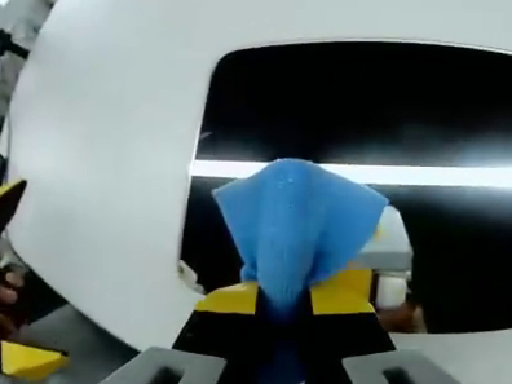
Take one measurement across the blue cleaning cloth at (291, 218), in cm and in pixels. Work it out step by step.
True size ≈ 5.4 cm
Opposite edges: (242, 259), (342, 177)
Apparent size = √((342 − 242)² + (259 − 177)²) = 129 px
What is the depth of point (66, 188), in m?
0.223
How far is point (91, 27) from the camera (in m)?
0.296
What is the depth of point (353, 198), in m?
0.107
